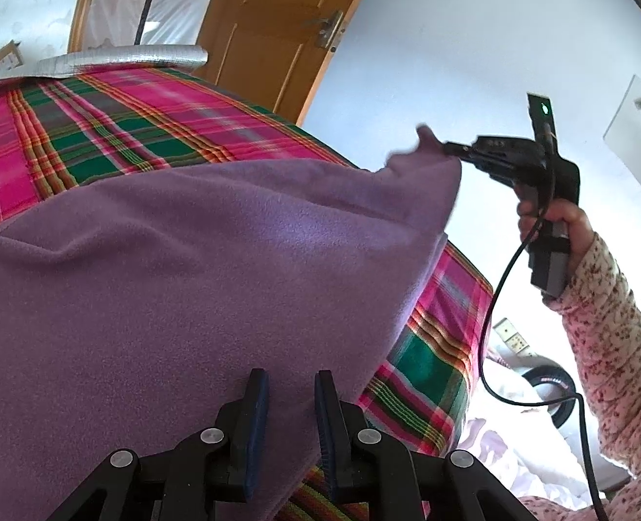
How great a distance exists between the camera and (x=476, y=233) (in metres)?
1.217

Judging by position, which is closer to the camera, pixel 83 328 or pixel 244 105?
pixel 83 328

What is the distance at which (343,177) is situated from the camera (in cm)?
26.2

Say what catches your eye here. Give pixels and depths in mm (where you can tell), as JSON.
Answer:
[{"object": "black cable", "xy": [492, 307]}, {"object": "floral sleeve", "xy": [613, 331]}, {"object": "purple fleece cloth", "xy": [150, 282], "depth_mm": 124}]

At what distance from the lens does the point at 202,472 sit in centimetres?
5.5

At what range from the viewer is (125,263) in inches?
4.80

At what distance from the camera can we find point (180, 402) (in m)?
0.096

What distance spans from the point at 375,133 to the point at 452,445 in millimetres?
1339

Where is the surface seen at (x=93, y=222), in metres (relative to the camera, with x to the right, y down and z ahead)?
(-0.116, -0.024, 0.124)

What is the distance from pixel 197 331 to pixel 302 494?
83 mm

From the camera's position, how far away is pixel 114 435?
7.5cm

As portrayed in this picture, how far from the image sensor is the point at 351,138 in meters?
1.346

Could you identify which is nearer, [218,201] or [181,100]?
[218,201]

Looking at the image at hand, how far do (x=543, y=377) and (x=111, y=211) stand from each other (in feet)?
5.414

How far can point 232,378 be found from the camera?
0.112m

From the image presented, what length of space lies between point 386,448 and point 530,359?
1.653 meters

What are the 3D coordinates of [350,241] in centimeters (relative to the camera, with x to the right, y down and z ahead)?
(2.2, -1.4, 21.5)

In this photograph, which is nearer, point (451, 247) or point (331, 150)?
point (451, 247)
